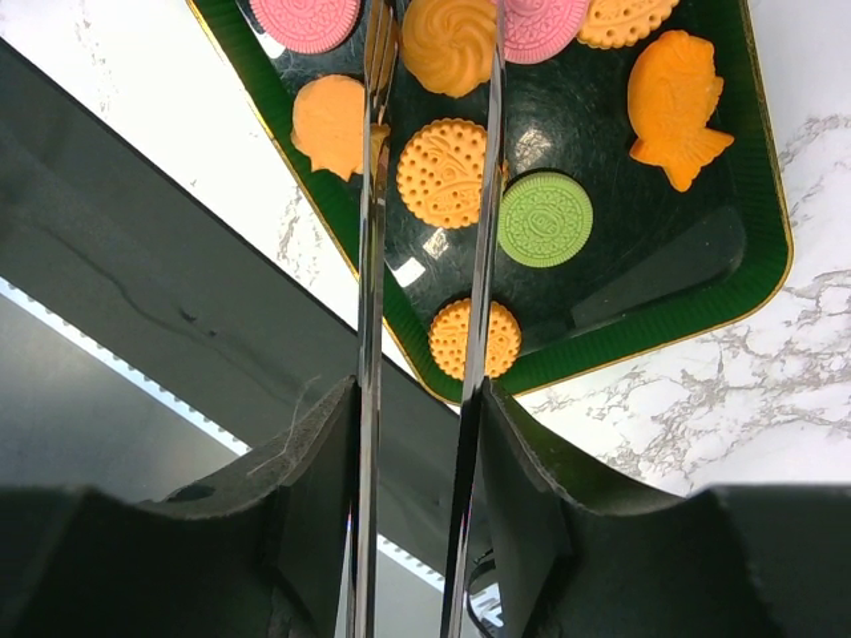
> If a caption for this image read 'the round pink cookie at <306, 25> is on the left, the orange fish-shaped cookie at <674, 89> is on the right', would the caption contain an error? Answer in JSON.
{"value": "no"}
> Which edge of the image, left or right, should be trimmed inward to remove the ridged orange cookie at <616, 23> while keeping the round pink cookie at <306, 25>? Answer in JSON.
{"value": "right"}
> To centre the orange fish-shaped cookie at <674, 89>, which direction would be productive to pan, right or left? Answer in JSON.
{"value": "right"}
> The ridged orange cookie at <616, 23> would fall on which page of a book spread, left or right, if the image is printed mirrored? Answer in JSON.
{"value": "left"}
